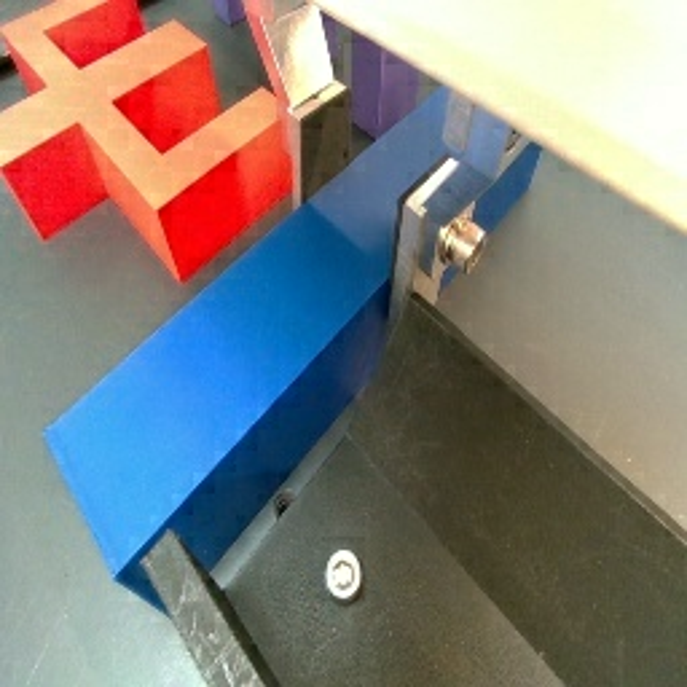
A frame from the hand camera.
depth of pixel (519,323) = 16 centimetres
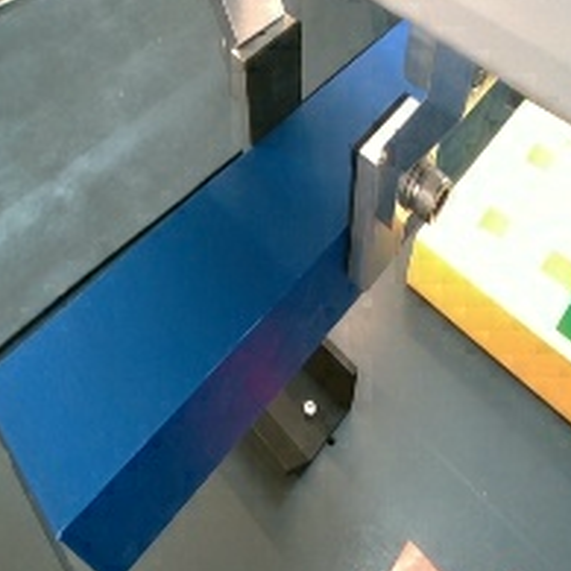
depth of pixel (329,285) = 14 centimetres
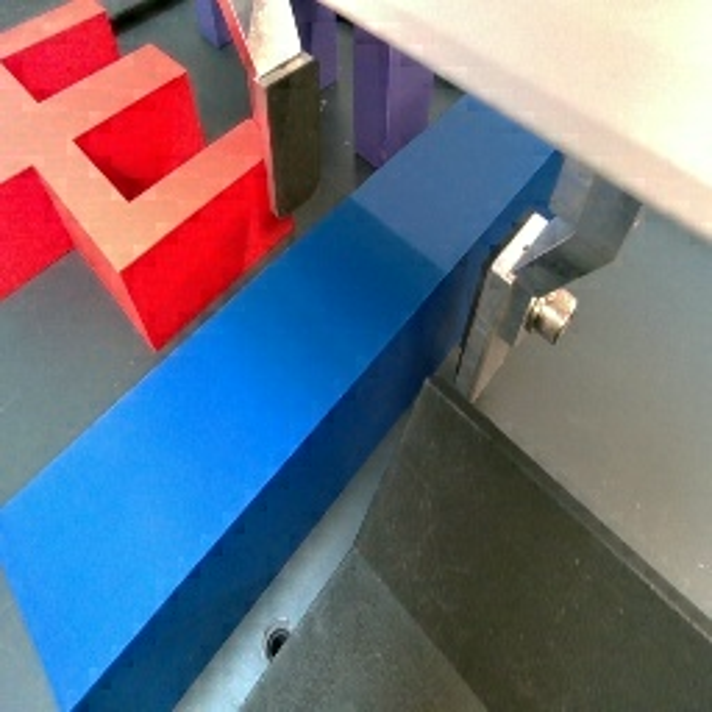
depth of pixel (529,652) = 9 centimetres
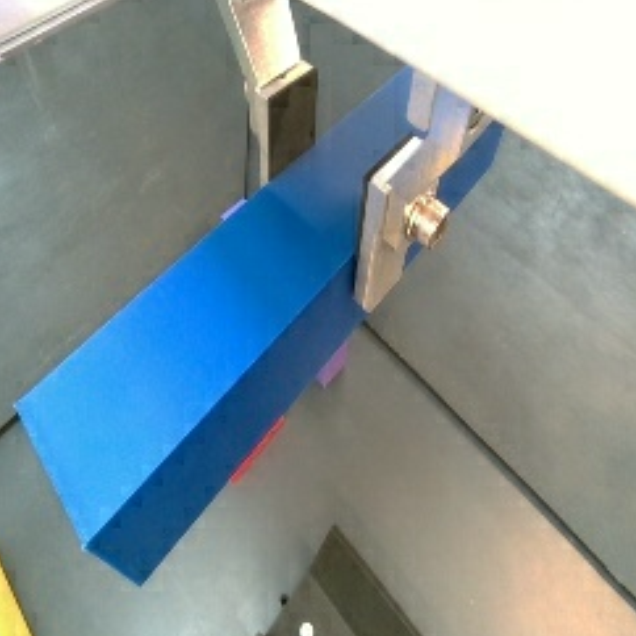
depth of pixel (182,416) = 11 centimetres
